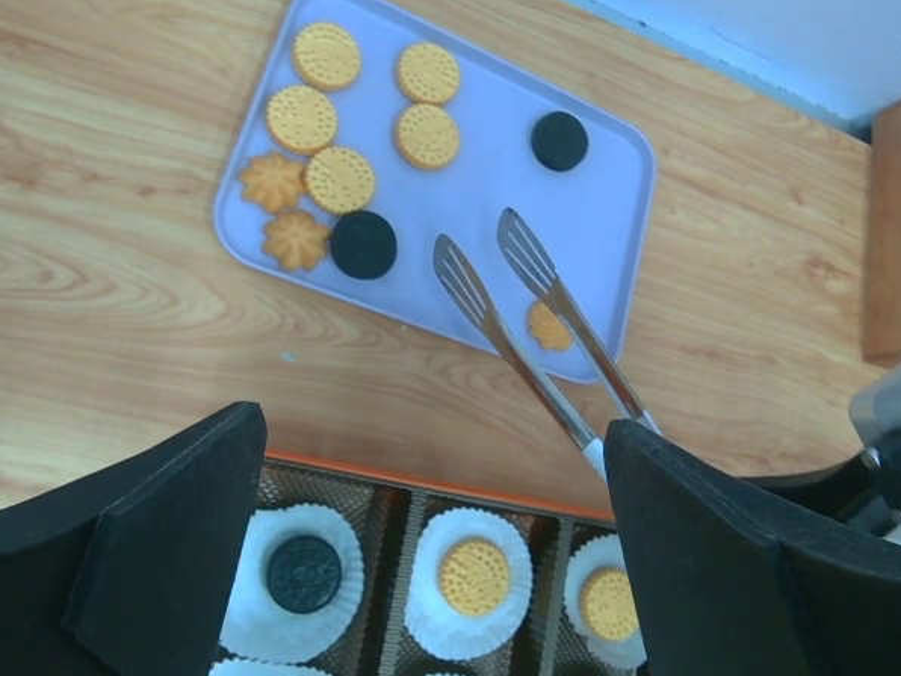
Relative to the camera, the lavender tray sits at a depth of 52.6cm.
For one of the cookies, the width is 4.5cm.
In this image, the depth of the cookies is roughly 44.1cm.
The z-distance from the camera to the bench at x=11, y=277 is 37.6cm.
